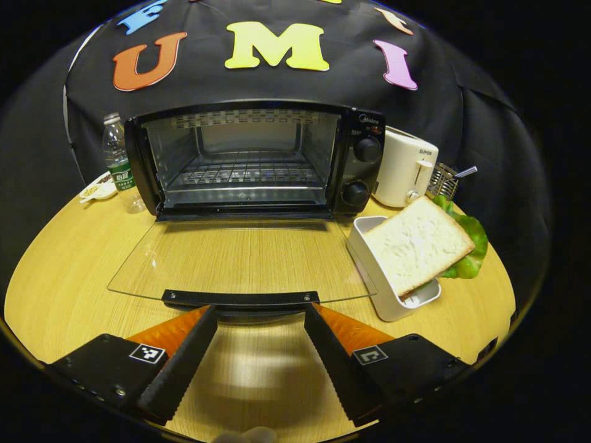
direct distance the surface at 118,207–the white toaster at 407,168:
55.7 cm
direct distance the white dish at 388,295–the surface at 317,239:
13.2 cm
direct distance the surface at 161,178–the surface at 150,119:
10.5 cm
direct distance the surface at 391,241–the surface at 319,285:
10.3 cm
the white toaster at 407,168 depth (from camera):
29.0 cm
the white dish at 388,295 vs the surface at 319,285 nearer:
the white dish at 388,295
